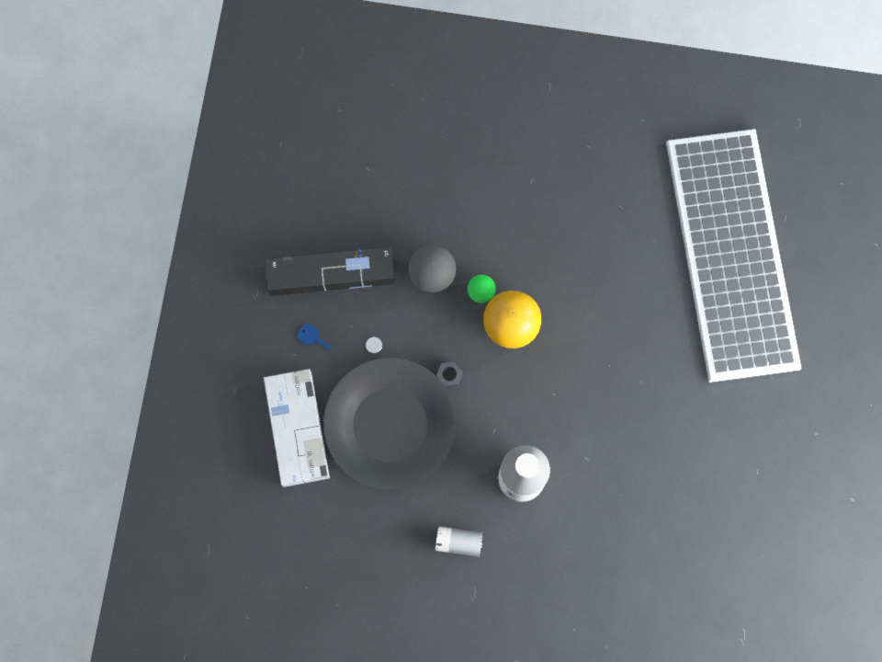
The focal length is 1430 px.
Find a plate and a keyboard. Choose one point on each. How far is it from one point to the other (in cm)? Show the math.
Plate: at (390, 423), depth: about 200.6 cm
Keyboard: at (732, 256), depth: about 204.2 cm
Difference across the image: about 54.1 cm
Depth difference = 204.2 - 200.6 = 3.6 cm
Straight-line distance = sqrt(difference across the image^2 + depth difference^2) = sqrt(54.1^2 + 3.6^2) = 54.2 cm
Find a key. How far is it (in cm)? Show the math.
Position in the image: (310, 336)
Opposite edges: (300, 330), (330, 347)
Size in pixels = sqrt((330 - 300)^2 + (347 - 330)^2) = 34 px
Physical size: about 4.9 cm
Distance = focal length * physical size / size in pixels = 1430 * 4.9 / 34 = 206.1 cm
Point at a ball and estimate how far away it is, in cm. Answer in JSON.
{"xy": [481, 289], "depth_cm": 201.0}
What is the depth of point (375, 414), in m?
2.01
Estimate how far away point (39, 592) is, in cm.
258.0
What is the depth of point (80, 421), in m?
2.65
